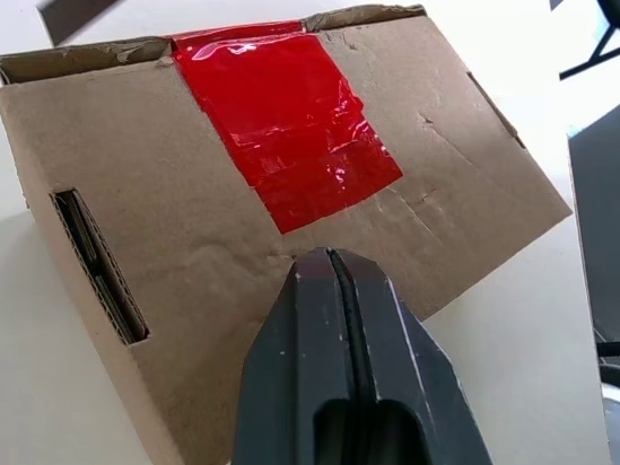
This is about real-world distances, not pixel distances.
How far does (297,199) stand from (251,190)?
1.2 cm

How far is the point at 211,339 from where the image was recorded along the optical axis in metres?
0.09

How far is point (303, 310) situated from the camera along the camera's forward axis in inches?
2.86

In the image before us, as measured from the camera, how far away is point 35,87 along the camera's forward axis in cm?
9.5

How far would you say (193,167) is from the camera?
0.10 m

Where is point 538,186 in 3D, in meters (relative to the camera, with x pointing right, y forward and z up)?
(0.072, 0.143, 0.015)

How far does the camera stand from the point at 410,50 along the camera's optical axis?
151mm

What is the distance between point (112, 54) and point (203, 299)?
0.07 meters

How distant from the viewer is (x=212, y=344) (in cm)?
8.6

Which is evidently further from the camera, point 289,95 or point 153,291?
point 289,95

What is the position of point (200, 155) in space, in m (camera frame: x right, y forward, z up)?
(-0.026, 0.104, 0.018)

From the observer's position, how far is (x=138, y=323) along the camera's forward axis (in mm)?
83

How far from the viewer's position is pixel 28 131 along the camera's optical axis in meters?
0.09

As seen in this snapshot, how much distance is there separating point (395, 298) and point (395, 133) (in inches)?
2.74

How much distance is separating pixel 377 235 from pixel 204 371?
54mm

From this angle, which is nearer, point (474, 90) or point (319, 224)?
point (319, 224)

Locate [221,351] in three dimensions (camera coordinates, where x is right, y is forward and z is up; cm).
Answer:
(-1.7, 8.6, -2.3)

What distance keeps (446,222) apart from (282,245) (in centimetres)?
4.8

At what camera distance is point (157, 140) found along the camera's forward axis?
101mm

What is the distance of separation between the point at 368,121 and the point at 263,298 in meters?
0.06
